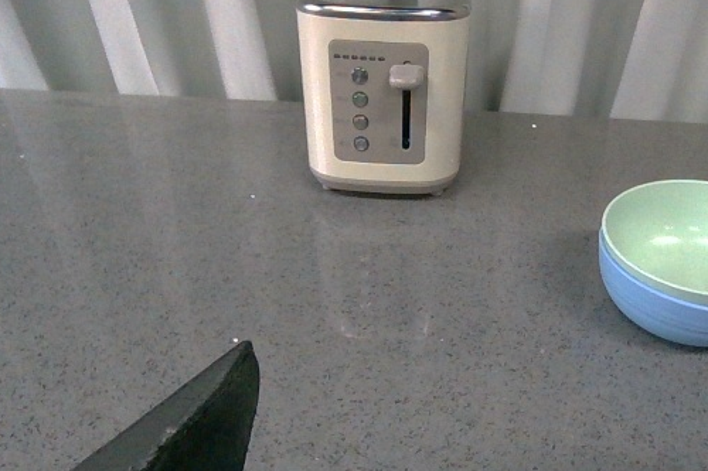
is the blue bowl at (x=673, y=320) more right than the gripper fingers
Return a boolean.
True
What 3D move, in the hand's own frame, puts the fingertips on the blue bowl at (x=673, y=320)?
Right: 5.5 in / down: 5.8 in / forward: 8.0 in
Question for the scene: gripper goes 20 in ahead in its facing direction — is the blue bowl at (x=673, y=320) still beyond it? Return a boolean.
False
